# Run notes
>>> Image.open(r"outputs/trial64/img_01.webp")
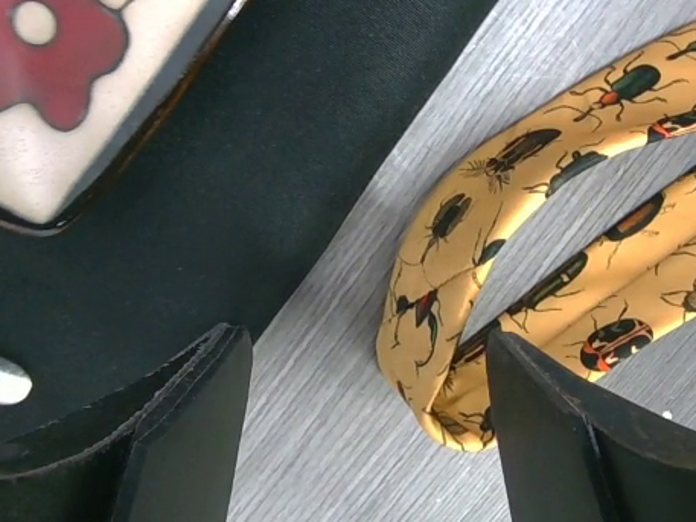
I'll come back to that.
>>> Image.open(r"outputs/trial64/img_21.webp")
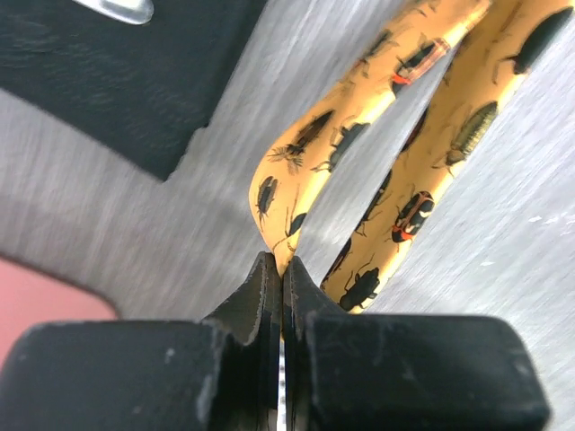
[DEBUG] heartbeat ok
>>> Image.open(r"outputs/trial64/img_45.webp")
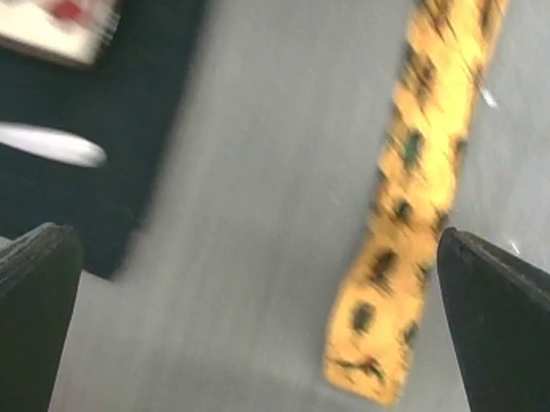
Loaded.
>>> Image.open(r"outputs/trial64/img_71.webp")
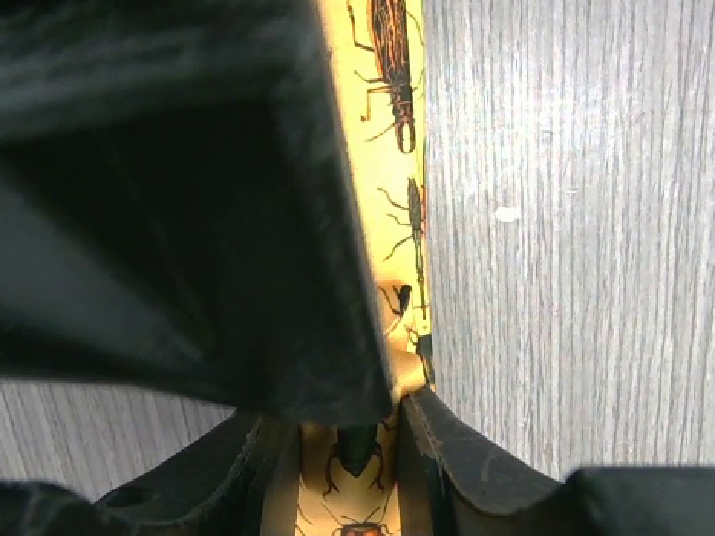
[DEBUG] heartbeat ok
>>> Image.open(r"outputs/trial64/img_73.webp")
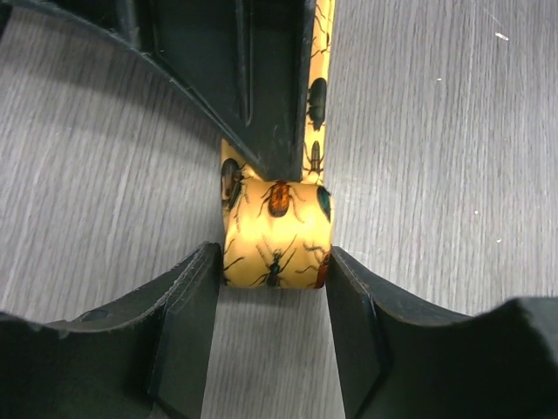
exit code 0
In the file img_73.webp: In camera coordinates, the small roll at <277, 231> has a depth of 11.6 cm.
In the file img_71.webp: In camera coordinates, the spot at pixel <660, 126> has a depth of 14.5 cm.
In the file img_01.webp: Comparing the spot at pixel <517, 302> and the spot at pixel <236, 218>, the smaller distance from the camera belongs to the spot at pixel <236, 218>.
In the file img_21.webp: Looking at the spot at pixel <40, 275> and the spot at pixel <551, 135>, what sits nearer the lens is the spot at pixel <551, 135>.
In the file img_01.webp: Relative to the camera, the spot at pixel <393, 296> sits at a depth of 17.3 cm.
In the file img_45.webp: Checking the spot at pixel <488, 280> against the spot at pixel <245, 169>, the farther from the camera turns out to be the spot at pixel <245, 169>.
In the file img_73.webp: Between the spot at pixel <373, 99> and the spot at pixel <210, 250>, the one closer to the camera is the spot at pixel <210, 250>.
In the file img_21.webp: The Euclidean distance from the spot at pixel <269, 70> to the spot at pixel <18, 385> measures 16.0 cm.
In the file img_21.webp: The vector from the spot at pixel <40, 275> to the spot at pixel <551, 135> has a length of 29.4 cm.
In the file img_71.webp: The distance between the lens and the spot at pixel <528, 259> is 15.2 cm.
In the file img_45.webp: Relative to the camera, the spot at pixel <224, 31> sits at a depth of 35.7 cm.
